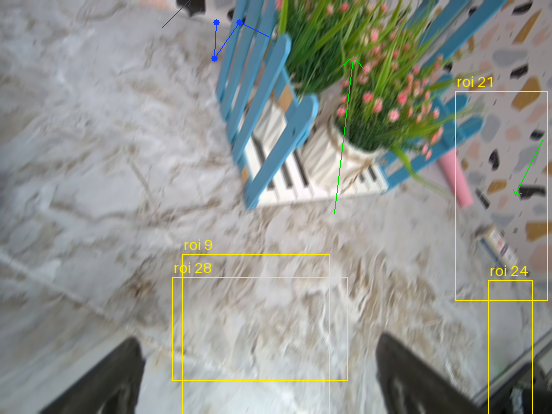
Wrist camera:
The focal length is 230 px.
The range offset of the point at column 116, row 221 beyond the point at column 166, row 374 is 1.4 inches.
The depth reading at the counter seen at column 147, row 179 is 10.8 inches.
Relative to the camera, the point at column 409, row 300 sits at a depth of 14.9 inches.
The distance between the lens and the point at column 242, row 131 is 12.3 inches.
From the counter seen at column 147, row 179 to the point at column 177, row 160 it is 1.9 inches.
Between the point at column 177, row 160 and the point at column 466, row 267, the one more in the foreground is the point at column 177, row 160.
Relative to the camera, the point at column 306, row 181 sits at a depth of 14.6 inches.
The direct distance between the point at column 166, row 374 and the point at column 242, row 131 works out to 10.6 inches.
